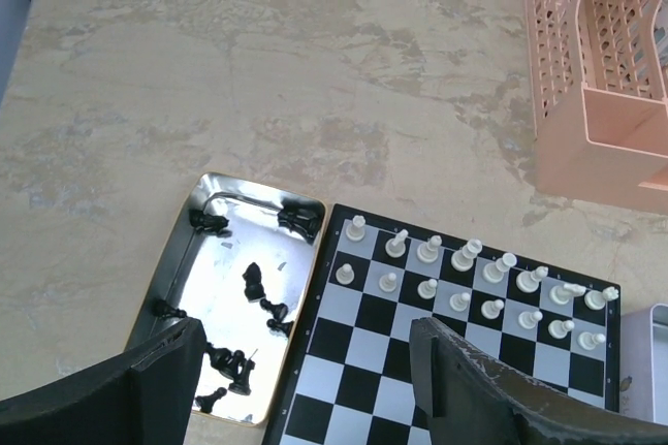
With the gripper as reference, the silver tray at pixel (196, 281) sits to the left.
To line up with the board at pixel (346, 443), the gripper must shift right.
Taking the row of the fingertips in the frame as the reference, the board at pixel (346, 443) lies below it.
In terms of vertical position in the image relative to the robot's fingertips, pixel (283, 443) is further down.
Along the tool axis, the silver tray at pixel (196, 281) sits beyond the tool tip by 16.3cm.
